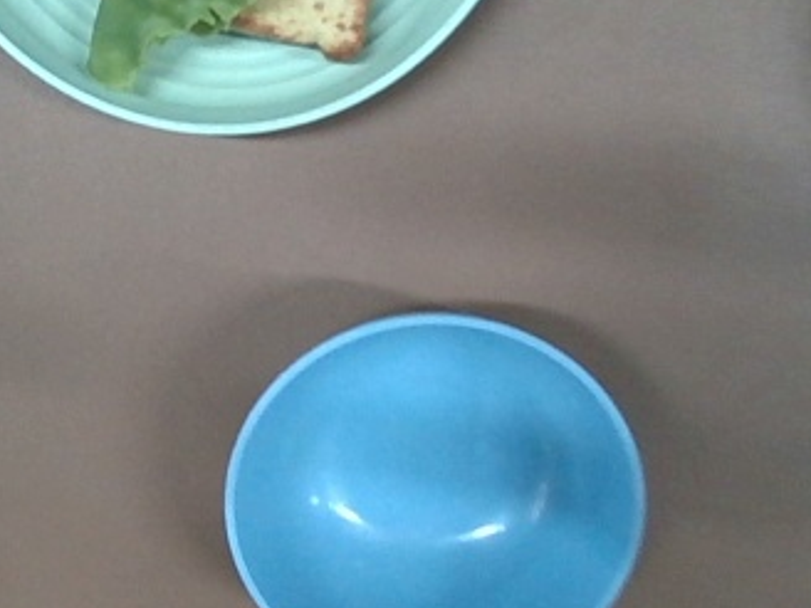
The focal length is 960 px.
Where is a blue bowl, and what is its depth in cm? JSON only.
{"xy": [438, 478], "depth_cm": 36.1}
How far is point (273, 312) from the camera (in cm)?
35.2
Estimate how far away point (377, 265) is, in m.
0.34
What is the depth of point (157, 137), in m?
0.33
